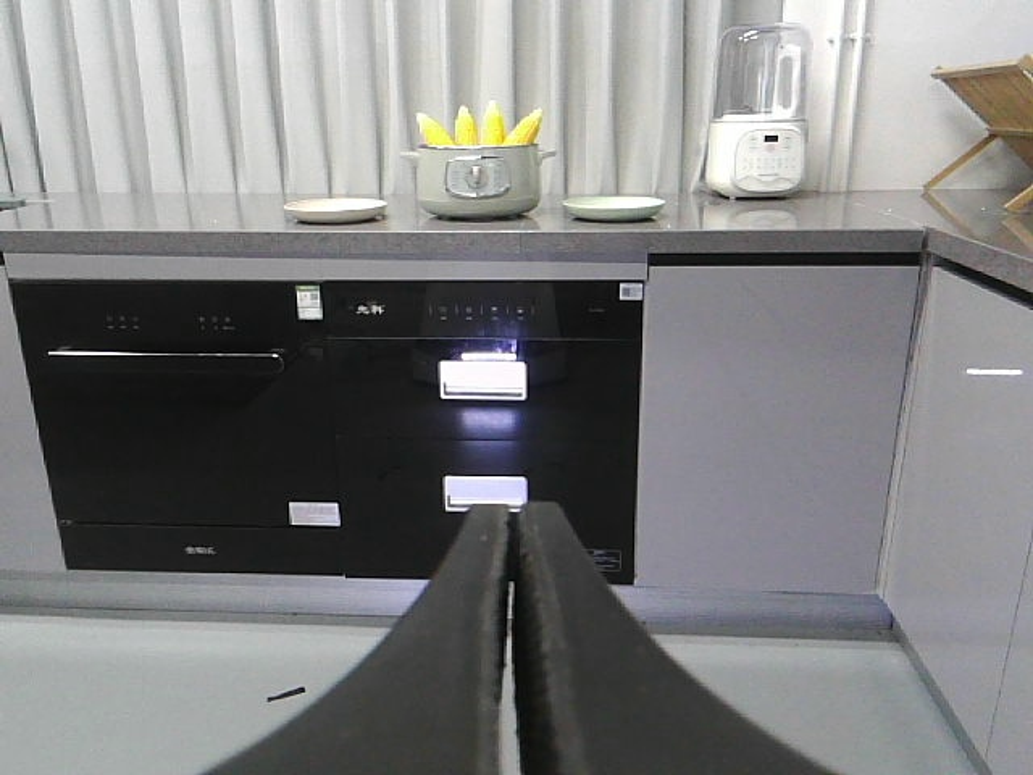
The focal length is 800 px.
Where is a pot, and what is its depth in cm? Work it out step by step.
Pixel: (464, 181)
Opposite edges: (417, 182), (540, 181)
Apparent size = sqrt((540 - 417)^2 + (182 - 181)^2) = 123 px
Actual size ≈ 23.5 cm
Distance = focal length * actual size / apparent size = 800 * 23.5 / 123 = 152.8 cm
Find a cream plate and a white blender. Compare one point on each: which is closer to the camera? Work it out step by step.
Cream plate: at (310, 210), depth ≈ 151.1 cm
White blender: at (759, 128), depth ≈ 171.4 cm
Depths: 151.1 < 171.4
Closer to the camera: cream plate
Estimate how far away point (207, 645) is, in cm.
161.6
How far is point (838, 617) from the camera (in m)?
1.60
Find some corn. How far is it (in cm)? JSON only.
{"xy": [525, 133], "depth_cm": 156.9}
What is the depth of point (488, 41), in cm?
188.1
